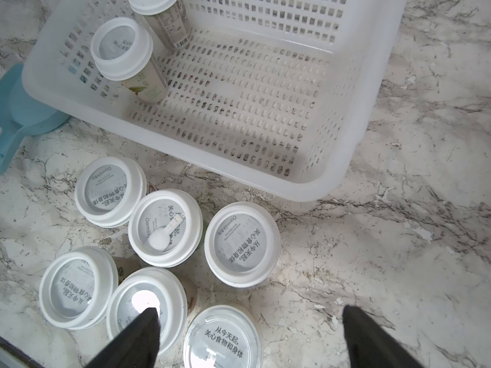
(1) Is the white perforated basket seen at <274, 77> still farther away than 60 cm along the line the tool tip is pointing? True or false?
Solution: false
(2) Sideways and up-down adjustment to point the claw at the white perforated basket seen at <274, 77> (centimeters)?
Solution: About 3.7 cm right and 8.8 cm up.
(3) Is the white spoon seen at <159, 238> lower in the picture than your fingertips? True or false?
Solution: False.
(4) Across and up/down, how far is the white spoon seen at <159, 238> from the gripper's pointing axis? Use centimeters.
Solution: It's 8.4 cm left and 4.1 cm down.
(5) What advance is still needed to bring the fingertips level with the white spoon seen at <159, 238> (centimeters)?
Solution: Around 11.1 cm forward.
